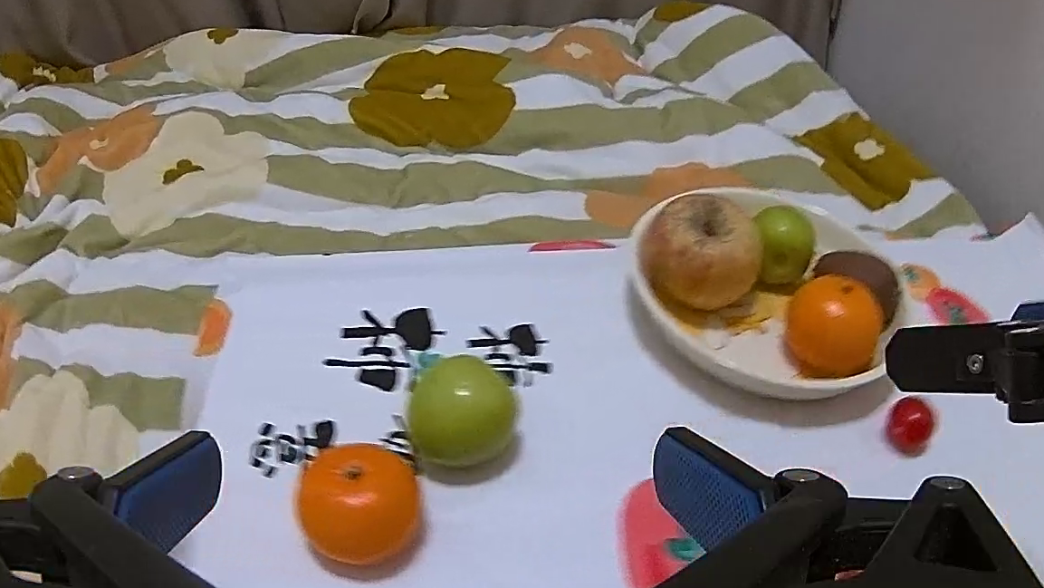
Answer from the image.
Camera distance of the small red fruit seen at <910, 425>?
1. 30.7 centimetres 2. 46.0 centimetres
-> 1
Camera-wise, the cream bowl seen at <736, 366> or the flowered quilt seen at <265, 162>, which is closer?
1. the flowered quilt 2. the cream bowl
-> 2
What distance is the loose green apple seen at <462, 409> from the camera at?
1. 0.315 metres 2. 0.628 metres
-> 1
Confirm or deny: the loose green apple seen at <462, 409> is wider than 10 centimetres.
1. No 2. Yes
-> 1
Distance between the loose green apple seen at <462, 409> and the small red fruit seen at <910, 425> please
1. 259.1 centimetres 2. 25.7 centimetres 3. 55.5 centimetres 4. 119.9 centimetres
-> 2
